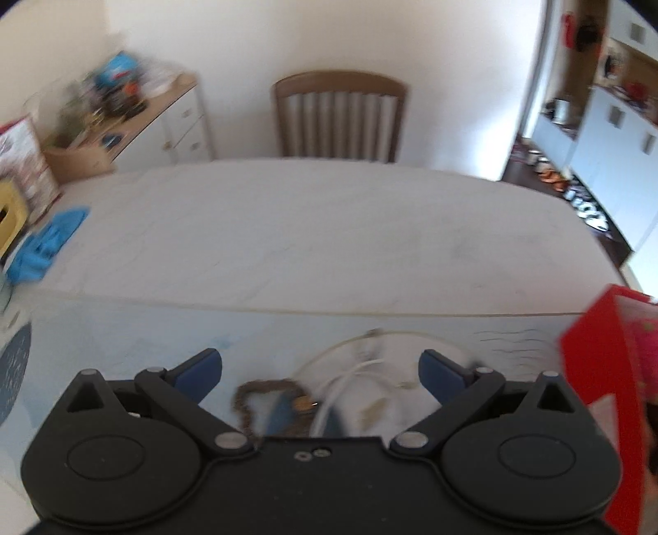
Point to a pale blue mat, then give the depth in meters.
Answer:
[123,342], 0.285 meters

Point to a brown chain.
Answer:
(244,403)

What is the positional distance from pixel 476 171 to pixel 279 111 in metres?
0.869

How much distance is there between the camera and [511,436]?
0.054 m

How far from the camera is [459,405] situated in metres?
0.073

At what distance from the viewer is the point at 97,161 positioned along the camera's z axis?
0.502 m

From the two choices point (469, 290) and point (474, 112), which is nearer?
point (469, 290)

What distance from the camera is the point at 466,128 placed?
3.344ft

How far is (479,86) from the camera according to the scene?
0.868 meters

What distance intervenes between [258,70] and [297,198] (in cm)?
78.3

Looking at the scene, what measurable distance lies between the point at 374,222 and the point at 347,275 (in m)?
0.098

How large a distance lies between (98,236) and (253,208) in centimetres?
26.7

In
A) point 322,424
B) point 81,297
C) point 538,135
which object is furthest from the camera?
point 538,135

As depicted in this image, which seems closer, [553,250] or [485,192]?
[553,250]

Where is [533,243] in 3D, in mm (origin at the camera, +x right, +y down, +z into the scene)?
(317, -55, 384)

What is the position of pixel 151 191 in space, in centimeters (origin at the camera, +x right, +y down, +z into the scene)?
(-30.2, -15.3, 45.8)

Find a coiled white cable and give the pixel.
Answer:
(350, 371)

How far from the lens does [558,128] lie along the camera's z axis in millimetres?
1785

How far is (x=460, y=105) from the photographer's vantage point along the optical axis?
3.091 ft

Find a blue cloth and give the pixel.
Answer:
(45, 247)

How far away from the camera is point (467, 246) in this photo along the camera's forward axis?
0.375 meters
